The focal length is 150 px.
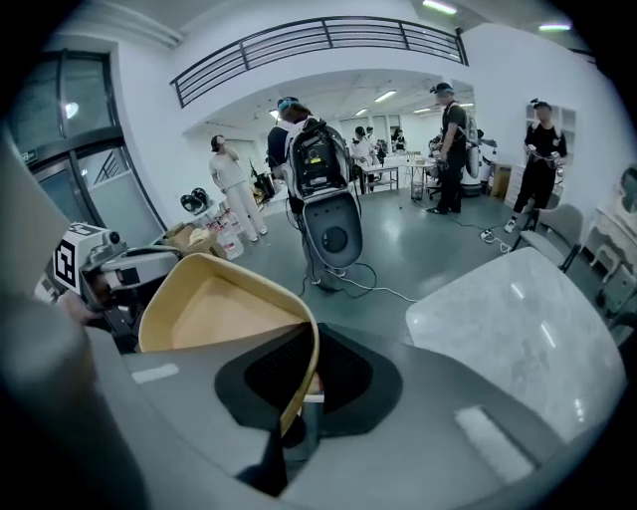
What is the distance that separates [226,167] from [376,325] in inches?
99.17

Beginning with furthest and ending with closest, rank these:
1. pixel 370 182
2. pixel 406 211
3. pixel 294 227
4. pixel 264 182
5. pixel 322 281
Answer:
pixel 264 182, pixel 370 182, pixel 294 227, pixel 406 211, pixel 322 281

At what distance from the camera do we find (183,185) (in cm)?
219.7

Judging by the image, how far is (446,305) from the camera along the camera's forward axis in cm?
25.0

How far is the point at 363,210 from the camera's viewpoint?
227.6 cm

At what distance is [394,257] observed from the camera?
1348 millimetres

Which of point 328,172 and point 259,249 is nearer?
point 328,172

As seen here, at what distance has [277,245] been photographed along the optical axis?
210.0cm

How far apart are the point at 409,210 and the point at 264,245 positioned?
2215 millimetres

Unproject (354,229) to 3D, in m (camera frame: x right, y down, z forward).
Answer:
(0.238, -0.126, 0.896)

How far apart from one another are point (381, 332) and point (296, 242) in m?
1.506

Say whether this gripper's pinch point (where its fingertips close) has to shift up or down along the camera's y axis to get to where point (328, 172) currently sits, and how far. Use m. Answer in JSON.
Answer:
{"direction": "up", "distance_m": 0.495}

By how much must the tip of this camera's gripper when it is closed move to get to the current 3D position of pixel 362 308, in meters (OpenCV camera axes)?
(0.355, 0.376, 0.940)

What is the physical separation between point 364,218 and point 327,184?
1393 mm

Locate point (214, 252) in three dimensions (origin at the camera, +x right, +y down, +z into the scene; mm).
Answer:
(-1427, 32, 1897)

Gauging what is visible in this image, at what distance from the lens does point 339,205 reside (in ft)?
2.850

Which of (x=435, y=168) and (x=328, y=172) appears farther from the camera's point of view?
(x=435, y=168)

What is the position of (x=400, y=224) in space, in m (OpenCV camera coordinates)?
(1.072, -0.324, 1.742)

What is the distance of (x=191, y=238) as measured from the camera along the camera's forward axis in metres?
1.782

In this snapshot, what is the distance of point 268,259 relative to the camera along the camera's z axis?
1876mm

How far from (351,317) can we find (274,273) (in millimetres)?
969

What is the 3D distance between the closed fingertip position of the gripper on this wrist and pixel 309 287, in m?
1.276

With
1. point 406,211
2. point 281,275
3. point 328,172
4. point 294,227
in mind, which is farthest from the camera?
point 294,227

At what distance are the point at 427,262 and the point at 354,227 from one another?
2.859 ft

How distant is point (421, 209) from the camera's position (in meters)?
1.903

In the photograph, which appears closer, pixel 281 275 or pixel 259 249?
pixel 281 275

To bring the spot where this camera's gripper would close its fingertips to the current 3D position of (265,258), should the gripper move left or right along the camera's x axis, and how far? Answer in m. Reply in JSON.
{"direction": "left", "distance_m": 0.649}
